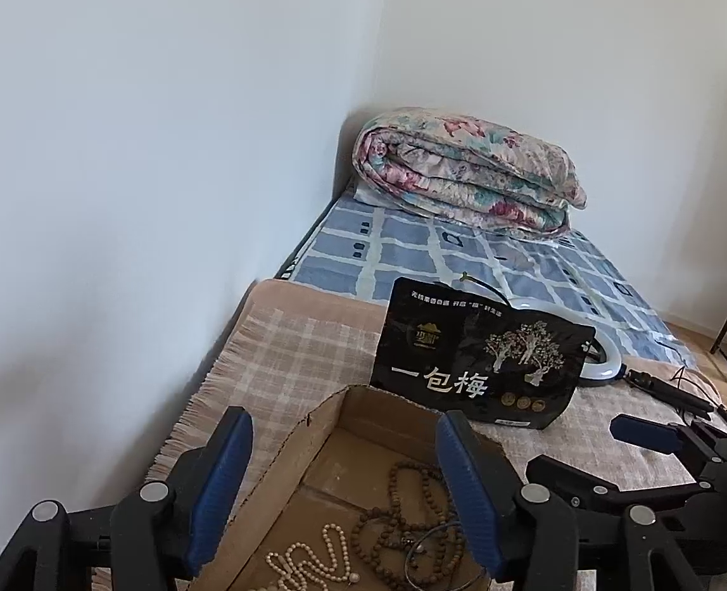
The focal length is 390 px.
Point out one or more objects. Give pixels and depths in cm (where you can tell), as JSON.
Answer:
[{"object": "folded floral quilt", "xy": [467, 171], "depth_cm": 109.3}, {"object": "black snack bag", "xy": [480, 355], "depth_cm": 40.3}, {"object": "shallow cardboard box", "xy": [303, 443], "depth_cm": 30.9}, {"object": "white pearl necklace", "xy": [315, 560]}, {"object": "brown wooden bead necklace", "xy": [407, 519]}, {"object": "thin dark cord bracelet", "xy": [412, 583]}]

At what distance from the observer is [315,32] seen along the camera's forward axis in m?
0.561

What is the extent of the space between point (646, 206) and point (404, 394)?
5.767ft

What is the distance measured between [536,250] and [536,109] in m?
0.704

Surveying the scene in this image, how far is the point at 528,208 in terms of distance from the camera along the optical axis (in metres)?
1.133

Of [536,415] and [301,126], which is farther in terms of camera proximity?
[301,126]

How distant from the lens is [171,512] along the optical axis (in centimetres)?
6.6

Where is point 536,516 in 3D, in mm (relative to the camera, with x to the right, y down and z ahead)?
(36, 44, 65)

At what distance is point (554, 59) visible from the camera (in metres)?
1.250

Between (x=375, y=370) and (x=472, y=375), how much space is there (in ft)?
0.350

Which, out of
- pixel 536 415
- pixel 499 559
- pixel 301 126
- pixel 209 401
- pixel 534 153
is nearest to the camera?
pixel 499 559

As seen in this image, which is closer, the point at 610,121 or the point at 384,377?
the point at 384,377

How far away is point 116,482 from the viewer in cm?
25.9

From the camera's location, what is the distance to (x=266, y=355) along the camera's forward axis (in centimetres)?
46.2

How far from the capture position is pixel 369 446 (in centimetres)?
36.0

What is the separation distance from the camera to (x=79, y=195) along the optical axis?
0.606ft

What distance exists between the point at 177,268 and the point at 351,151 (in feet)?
3.542

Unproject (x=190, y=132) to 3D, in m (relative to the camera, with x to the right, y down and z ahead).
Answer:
(-0.148, -0.144, 0.296)
